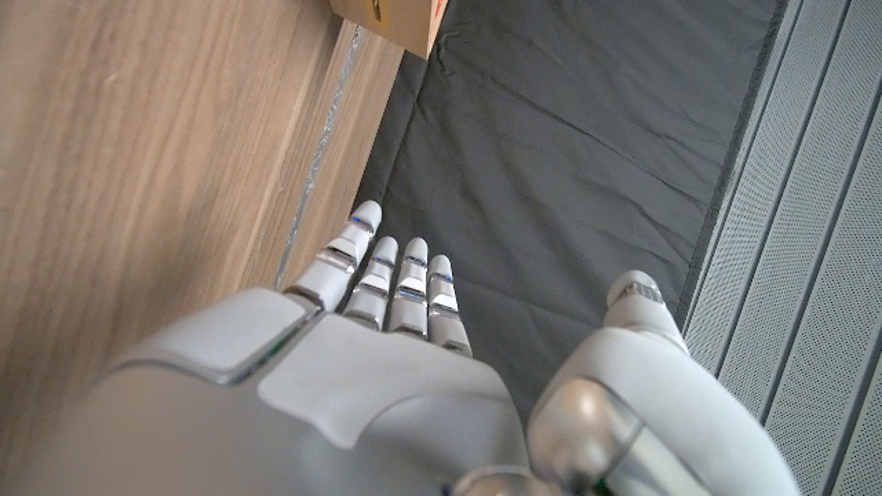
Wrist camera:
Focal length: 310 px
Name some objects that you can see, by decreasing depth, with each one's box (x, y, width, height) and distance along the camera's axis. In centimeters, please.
grey perforated metal panel: [685, 0, 161, 373], 137.8 cm
black fabric sheet: [357, 0, 420, 422], 68.2 cm

